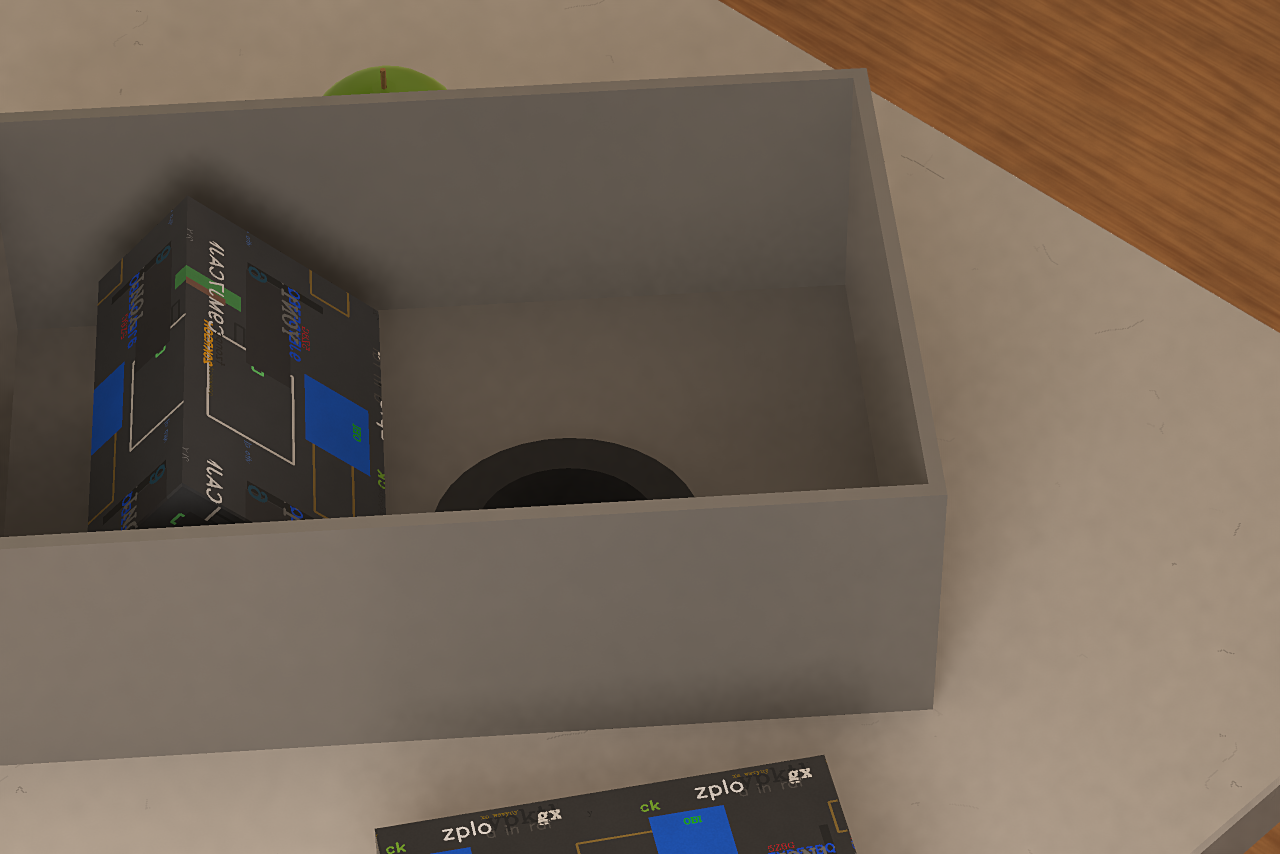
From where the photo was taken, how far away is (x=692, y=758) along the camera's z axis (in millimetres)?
1490

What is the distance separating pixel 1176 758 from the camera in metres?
1.488

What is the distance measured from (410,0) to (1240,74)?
141.5 cm

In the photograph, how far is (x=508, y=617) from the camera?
57.23 inches

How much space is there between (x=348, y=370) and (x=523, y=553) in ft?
0.566

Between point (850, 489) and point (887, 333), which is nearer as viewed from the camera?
point (850, 489)

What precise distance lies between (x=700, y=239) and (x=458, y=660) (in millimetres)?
279

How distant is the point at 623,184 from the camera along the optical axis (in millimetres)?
1640

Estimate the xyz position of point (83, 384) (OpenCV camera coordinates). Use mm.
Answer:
(-242, -18, 1645)

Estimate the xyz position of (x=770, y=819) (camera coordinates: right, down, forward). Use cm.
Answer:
(4.8, 14.4, 138.5)

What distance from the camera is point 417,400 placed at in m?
1.636

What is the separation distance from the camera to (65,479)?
5.258ft

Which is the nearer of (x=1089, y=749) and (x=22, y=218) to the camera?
(x=1089, y=749)

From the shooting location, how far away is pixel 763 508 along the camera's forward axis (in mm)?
1423

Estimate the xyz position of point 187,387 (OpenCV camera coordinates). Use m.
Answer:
(-0.177, -0.015, 1.478)

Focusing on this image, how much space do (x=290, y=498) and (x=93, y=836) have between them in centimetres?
15.1

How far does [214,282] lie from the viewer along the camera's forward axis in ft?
5.039

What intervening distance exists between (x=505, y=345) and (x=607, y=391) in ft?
0.177

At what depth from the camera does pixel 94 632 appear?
144.2 cm

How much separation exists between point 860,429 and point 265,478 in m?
0.280
